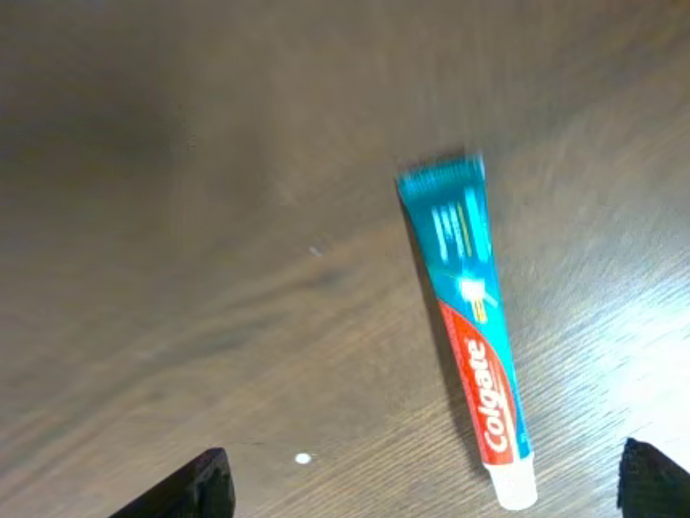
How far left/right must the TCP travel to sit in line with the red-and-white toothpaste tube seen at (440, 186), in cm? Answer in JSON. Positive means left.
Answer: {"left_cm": -1.3}
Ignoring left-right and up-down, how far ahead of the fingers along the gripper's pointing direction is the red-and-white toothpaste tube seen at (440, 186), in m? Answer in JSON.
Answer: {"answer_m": 0.135}
